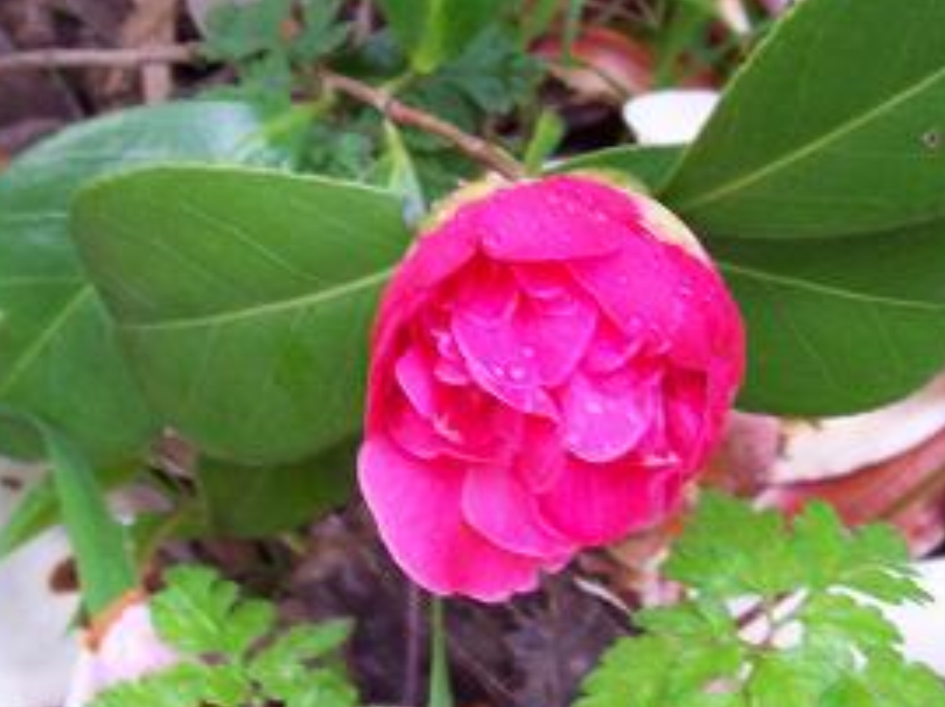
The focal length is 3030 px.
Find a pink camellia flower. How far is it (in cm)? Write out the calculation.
Location: (540, 383)
Edge pixels: (414, 579), (656, 204)
Size in pixels = √((656 − 414)² + (579 − 204)²) = 446 px
Real size ≈ 5.4 cm
Distance from the camera = focal length × real size ÷ size in pixels = 3030 × 5.4 ÷ 446 = 36.7 cm
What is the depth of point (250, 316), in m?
0.401
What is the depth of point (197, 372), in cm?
40.8
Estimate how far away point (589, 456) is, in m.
0.369
